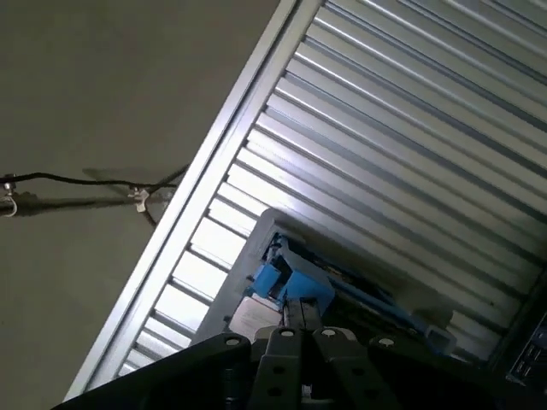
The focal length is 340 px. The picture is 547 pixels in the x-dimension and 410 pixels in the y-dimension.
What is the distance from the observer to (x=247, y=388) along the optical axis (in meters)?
0.10

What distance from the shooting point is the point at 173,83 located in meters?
1.13

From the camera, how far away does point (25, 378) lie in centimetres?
119.0

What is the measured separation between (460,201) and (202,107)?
0.96m

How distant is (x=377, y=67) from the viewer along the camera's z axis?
13.10 inches

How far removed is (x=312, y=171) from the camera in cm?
33.7

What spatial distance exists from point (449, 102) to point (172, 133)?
3.160ft

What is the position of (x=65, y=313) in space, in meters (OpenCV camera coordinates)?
(-0.740, 0.375, 1.169)

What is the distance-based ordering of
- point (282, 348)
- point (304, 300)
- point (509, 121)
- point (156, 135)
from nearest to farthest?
point (282, 348) < point (304, 300) < point (509, 121) < point (156, 135)

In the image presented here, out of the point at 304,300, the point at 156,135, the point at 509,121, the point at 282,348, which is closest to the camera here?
the point at 282,348

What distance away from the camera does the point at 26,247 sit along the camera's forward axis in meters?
1.16

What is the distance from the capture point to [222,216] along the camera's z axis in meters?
0.34

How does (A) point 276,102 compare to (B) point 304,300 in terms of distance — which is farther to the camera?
(A) point 276,102

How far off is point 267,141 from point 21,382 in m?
1.42

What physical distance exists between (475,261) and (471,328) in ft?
0.22

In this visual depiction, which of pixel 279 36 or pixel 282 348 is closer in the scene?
pixel 282 348

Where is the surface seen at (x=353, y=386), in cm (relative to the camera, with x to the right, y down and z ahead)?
(1.8, 4.2, 7.8)

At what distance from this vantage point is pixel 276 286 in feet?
0.60

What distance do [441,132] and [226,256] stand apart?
25.0 cm

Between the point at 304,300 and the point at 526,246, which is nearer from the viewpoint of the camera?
the point at 304,300

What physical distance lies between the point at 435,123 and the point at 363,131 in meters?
0.07

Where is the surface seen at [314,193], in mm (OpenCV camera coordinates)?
(39, -14, 337)

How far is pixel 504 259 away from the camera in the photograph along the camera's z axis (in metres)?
0.33
